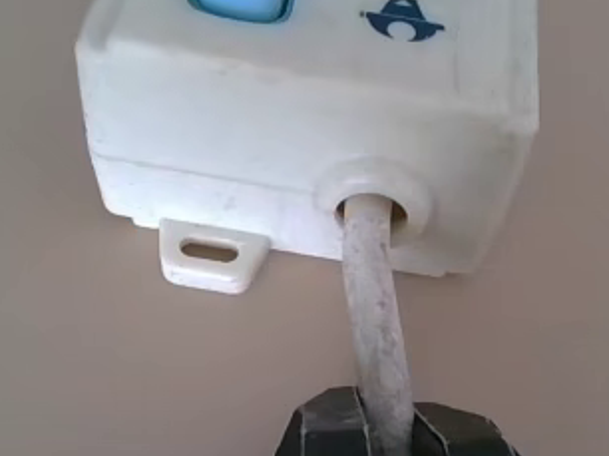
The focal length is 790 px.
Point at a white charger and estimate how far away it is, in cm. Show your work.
Pixel: (307, 36)
Edges: (80, 79), (536, 79)
Apparent size = 536 - 80 = 456 px
Actual size ≈ 6.1 cm
Depth = focal length · actual size / apparent size = 790 · 6.1 / 456 = 10.6 cm
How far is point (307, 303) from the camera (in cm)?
12.9
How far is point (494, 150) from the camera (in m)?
0.107
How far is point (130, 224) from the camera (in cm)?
13.0
